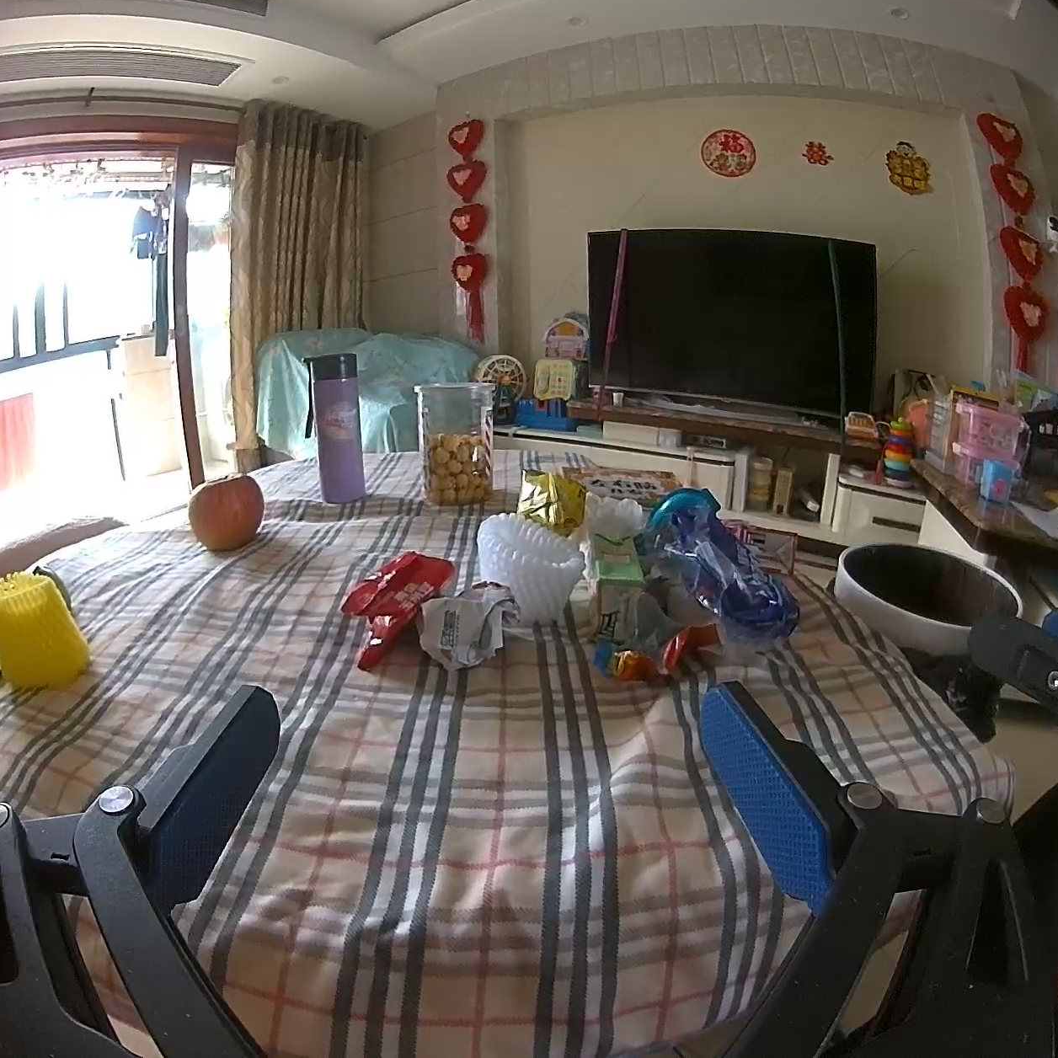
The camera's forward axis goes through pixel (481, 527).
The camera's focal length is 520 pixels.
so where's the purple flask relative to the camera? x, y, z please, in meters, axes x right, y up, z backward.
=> (-0.201, 0.143, -0.646)
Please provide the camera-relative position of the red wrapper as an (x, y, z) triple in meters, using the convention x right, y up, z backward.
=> (-0.061, -0.036, -0.327)
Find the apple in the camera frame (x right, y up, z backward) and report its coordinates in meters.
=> (-0.292, 0.033, -0.516)
